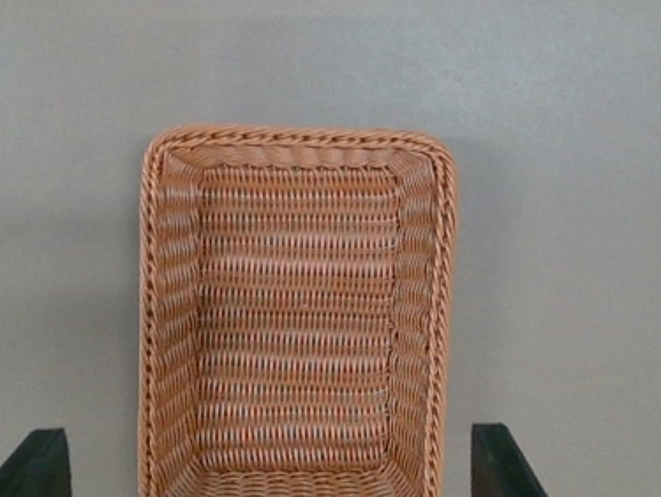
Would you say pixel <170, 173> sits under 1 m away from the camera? yes
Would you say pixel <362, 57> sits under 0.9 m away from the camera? yes
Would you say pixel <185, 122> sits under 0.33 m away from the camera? no
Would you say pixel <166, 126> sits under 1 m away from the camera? yes
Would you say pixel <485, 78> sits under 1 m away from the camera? yes
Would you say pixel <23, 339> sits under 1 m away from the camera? yes
